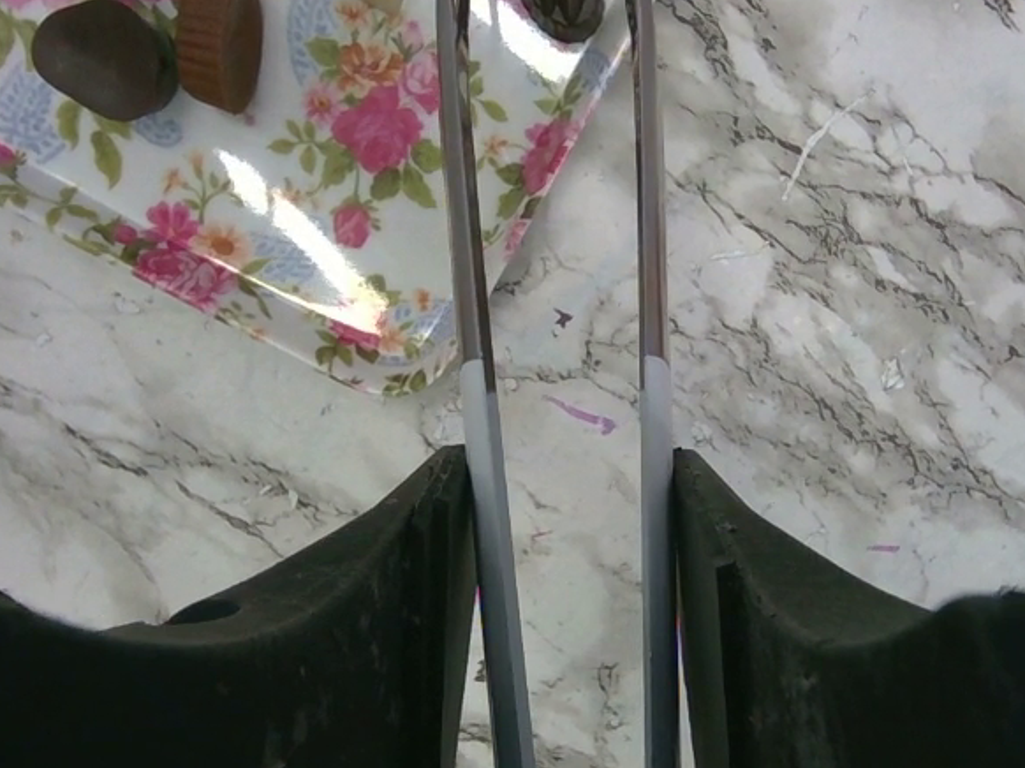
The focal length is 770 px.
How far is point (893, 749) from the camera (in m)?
0.043
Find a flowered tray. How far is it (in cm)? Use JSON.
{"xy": [268, 210], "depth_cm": 23.8}
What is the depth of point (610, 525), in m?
0.273
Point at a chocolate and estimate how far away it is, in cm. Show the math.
Position in the image: (101, 53)
Endpoints: (79, 103), (136, 12)
Size in the image = √((136 - 79)² + (103 - 12)²) = 107 px
Physical size ≈ 3.0 cm
Distance = focal length × physical size / size in the image = 770 × 3.0 / 107 = 21.6 cm
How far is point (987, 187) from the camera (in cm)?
24.9
